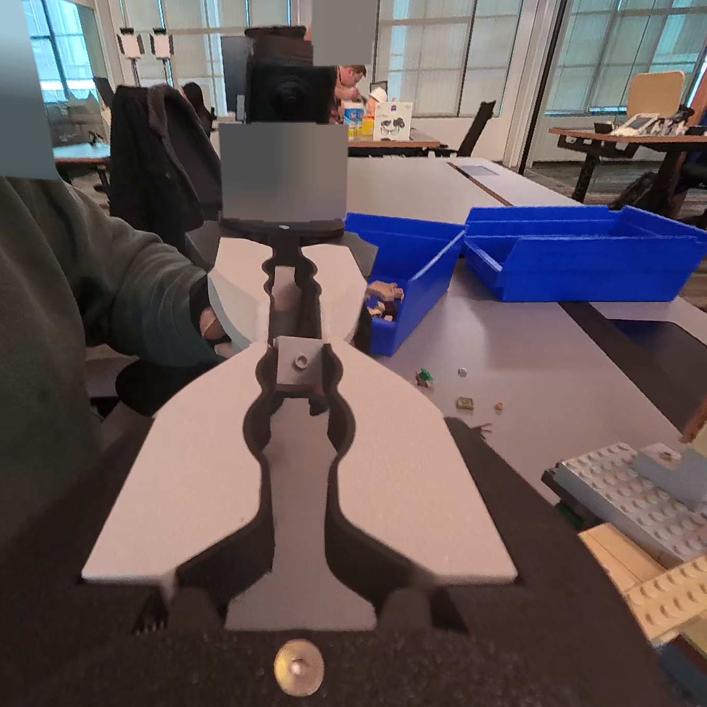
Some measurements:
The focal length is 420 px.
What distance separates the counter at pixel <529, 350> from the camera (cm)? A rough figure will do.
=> 56
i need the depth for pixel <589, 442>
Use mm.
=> 413
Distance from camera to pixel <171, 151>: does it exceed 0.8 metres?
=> yep
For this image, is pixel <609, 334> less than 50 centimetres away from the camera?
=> nope
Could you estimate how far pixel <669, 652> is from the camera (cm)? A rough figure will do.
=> 23
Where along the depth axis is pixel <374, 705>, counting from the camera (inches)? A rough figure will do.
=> 2
